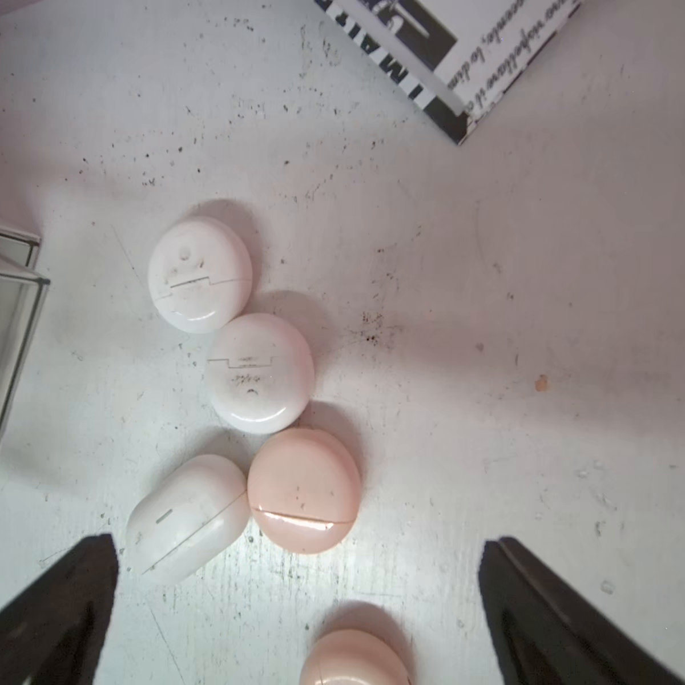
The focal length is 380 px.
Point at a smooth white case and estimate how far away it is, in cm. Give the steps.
Position in the image: (189, 519)
Edges: (130, 564), (244, 475)
Apparent span = √((244 - 130)² + (564 - 475)²) = 145 px
Real span ≈ 6.5 cm
Distance = focal length · real span / apparent span = 380 · 6.5 / 145 = 17.0 cm
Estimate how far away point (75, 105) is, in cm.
20.6
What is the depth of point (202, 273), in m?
0.17
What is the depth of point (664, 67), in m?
0.14
